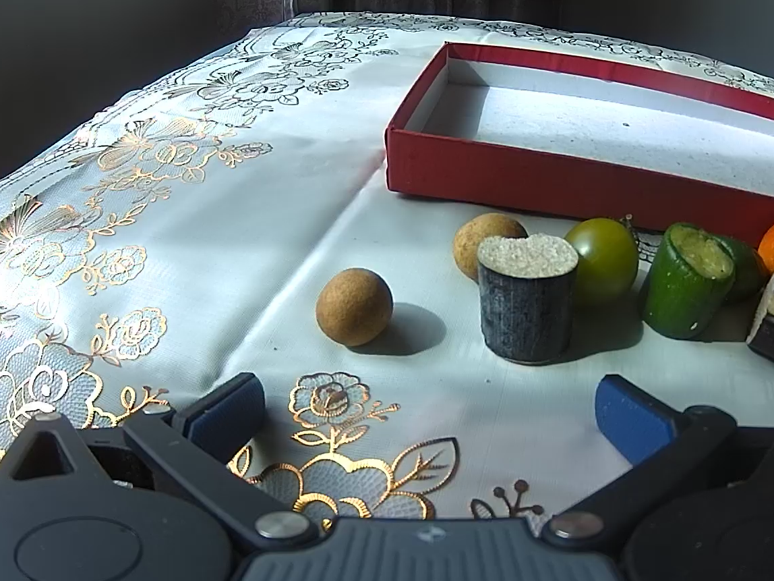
[request] With respect to the shallow red box seen at (495, 125), does the green fruit seen at (607, 247) appear down or up in the frame?
[reply] down
[request] From what you can see on screen, is the shallow red box seen at (495, 125) up or down from the brown round fruit seen at (356, 299)?
[reply] up
[request] The brown round fruit seen at (356, 299) is the destination. Which way should the grey cut cylinder be pushed: left or right?
[reply] left
[request] In the picture, would the brown round fruit seen at (356, 299) be moved right or left to get to the green fruit seen at (607, 247)?
[reply] right
